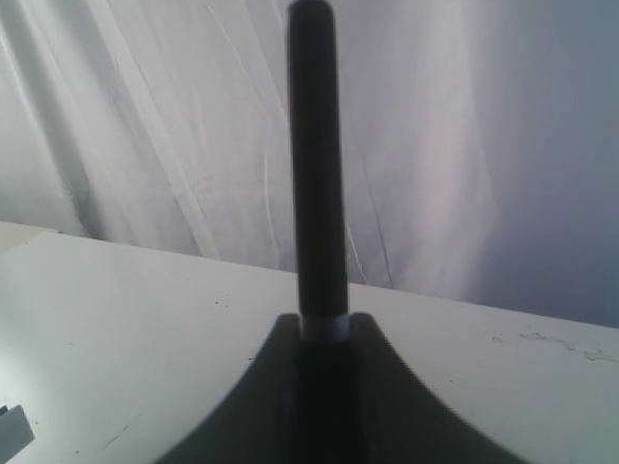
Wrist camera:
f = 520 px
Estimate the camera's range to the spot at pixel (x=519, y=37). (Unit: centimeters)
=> 41.4 cm.
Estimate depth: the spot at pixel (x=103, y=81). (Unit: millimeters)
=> 911 mm.
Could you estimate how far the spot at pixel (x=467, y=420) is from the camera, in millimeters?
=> 382 mm.
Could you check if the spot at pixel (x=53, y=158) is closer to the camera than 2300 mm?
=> Yes.
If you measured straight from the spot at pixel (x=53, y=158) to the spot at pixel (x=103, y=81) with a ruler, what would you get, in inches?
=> 17.0 in.
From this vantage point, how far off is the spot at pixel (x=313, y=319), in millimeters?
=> 98 mm.
